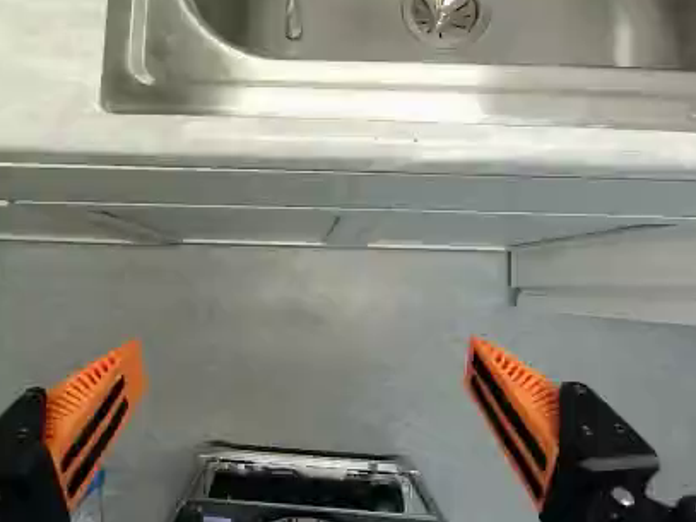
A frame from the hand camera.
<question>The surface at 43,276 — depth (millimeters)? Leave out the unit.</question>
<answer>1036</answer>
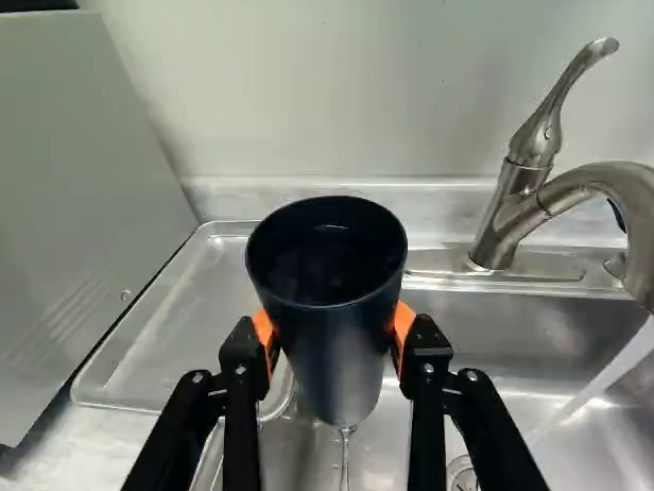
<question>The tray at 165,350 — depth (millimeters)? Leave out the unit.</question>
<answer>309</answer>
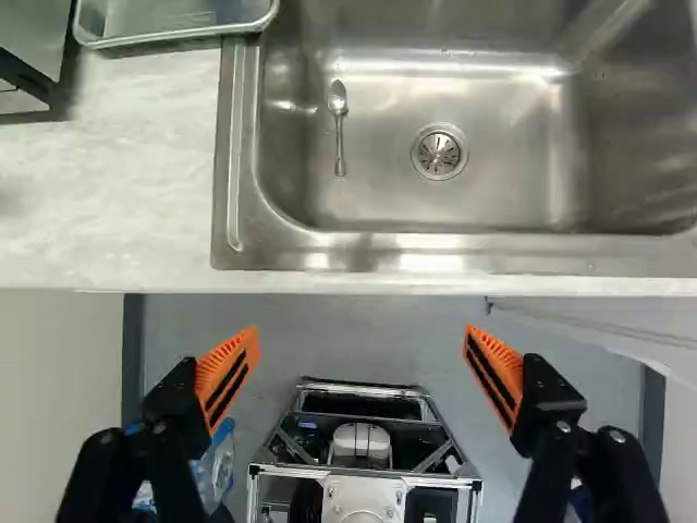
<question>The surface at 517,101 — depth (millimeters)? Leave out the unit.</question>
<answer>519</answer>
